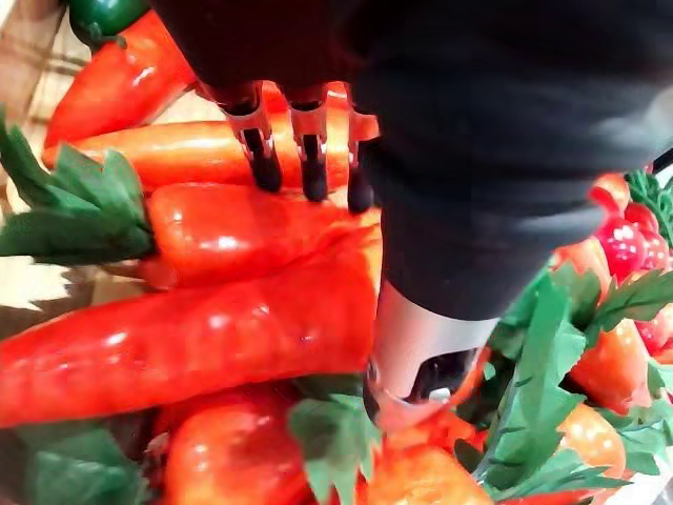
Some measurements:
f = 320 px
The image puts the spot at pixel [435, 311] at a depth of 2.6 in.
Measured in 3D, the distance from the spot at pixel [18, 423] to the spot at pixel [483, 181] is 5.0 in.
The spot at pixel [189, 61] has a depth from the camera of 3.3 in.
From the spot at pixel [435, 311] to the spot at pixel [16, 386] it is 4.2 in.
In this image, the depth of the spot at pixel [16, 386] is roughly 3.1 in.
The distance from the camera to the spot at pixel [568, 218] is 2.1 in.
